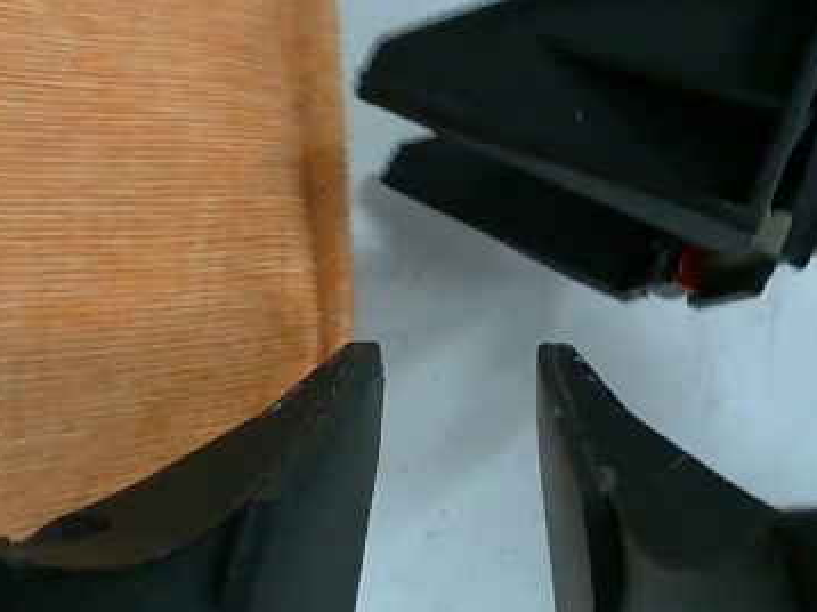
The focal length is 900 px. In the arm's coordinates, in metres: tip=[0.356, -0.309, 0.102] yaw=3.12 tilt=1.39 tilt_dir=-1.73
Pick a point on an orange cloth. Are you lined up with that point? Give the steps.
Orange cloth: at (60, 254)
Going straight down, the gripper lands at: (266, 460)
Gap right in the image ≈ -0.053 m
Gap up in the image ≈ 0.037 m
Image right, in the arm's axes = (cos(yaw), sin(yaw)) = (cos(3.12), sin(3.12)) = (-1.000, 0.022)
Image up, in the arm's axes = (-sin(yaw), cos(yaw)) = (-0.022, -1.000)
Move = gap right × image right + gap up × image up = -0.053 × (-1.000, 0.022) + 0.037 × (-0.022, -1.000) = (0.052, -0.038) m
Goal = tip + move = (0.356, -0.309) + (0.052, -0.038) = (0.408, -0.347) m
Distance to move = √(0.052² + (-0.038)²) = 0.064 m
Lined up (within 0.02 m)? 0.064 ≥ 0.02, so no
